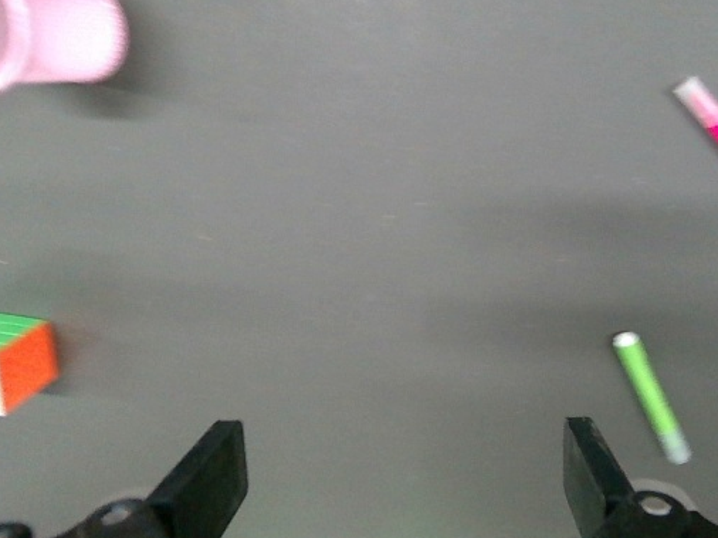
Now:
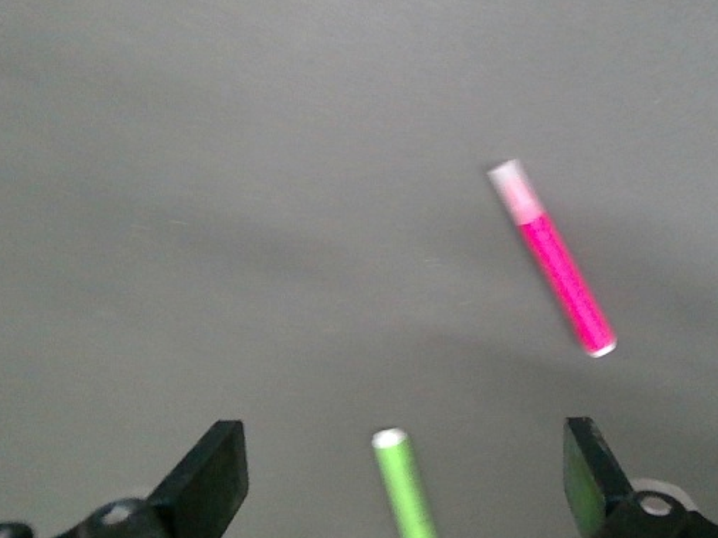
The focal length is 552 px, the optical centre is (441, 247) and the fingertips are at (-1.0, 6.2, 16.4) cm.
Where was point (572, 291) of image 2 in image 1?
out of view
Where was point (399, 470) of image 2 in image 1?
[640, 365]
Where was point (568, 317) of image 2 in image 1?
out of view
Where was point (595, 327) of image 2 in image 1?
out of view
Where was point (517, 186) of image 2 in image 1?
[701, 98]
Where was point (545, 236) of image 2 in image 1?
out of view
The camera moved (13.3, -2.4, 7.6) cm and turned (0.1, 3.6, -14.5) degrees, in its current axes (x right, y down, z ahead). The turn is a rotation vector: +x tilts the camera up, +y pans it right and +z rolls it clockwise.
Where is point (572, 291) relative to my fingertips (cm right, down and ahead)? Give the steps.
Same point in image 1: out of view, so can't triangulate
Depth ≈ 32.6 cm
Right of the camera = (x − centre x) × depth / focal length = (572 − 441) × 32.6 / 552 = 7.7 cm
Down from the camera = (y − centre y) × depth / focal length = (291 − 247) × 32.6 / 552 = 2.6 cm
From the fingertips = (right, down, depth) − fingertips = (7.7, 2.6, 32.6) − (-1.0, 6.2, 16.4) = (8.7, -3.6, 16.2) cm
Between the fingers? no
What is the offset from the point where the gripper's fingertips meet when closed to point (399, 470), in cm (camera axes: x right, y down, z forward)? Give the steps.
Same point in image 1: (640, 365)
Lens distortion: small
With the camera's turn undone = (640, 365) rotated by (-0.1, -3.6, 14.5) degrees = (567, 405)
Disparity in x = 567 − 399 = 168 px
Pixels from centre = 567 − 441 = 126 px
Depth = (focal length × move right − pixels from centre × move ahead) / disparity = (552 × 13.3 − 126 × 7.6) / 168 = (7341.6 − 957.6) / 168 = 6384 / 168 = 38.0 cm
Right of the camera = (x − centre x) × depth / focal length = (399 − 441) × 38.0 / 552 = -2.9 cm
Down from the camera = (y − centre y) × depth / focal length = (470 − 247) × 38.0 / 552 = 15.4 cm
From the fingertips = (right, down, depth) − fingertips = (-2.9, 15.4, 38.0) − (-1.0, 6.2, 16.4) = (-1.9, 9.2, 21.6) cm
Between the fingers? no
